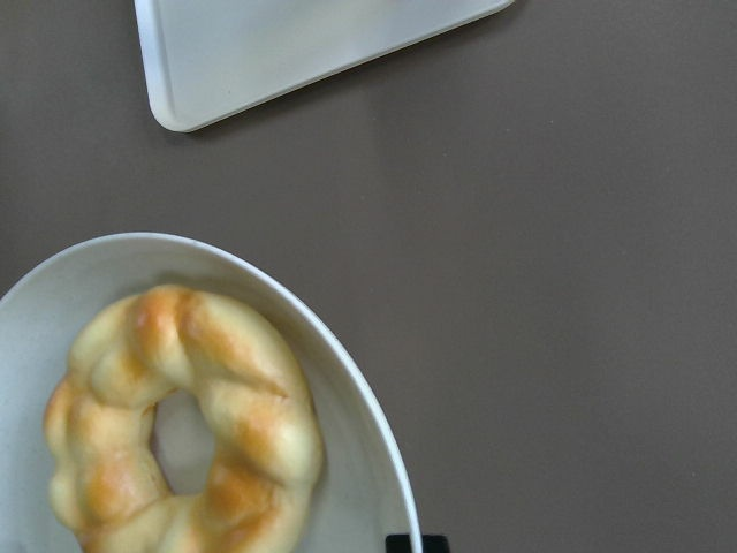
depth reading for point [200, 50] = 42.6cm
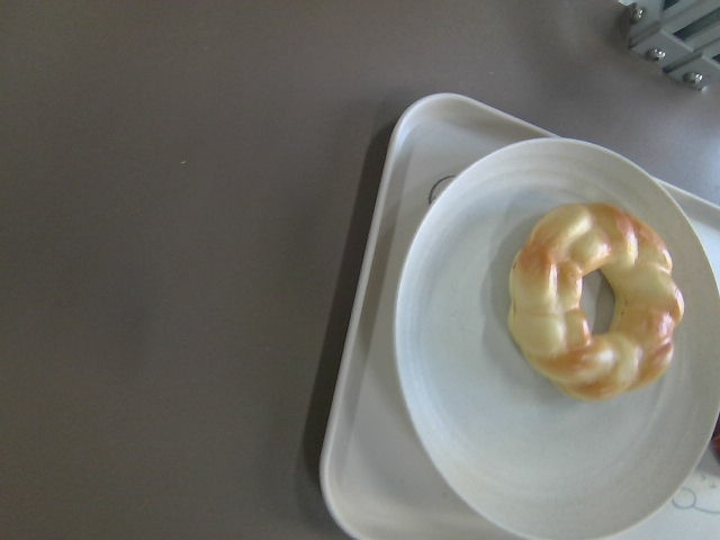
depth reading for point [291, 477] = 21.8cm
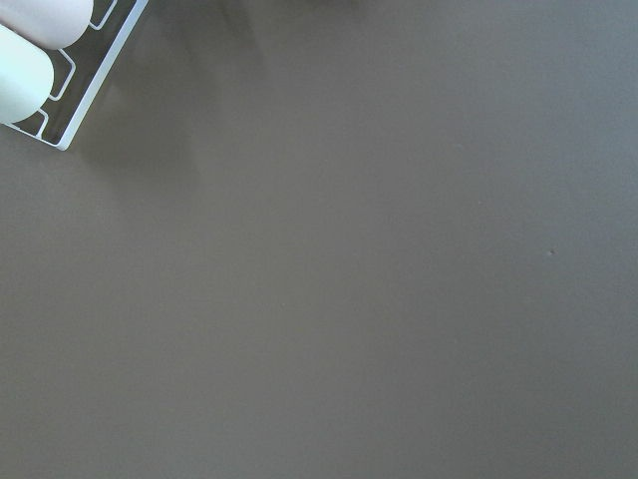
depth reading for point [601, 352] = 42.9cm
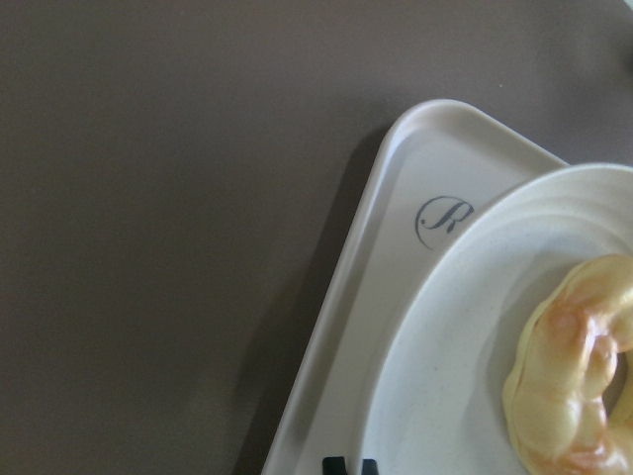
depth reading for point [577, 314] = 18.8cm
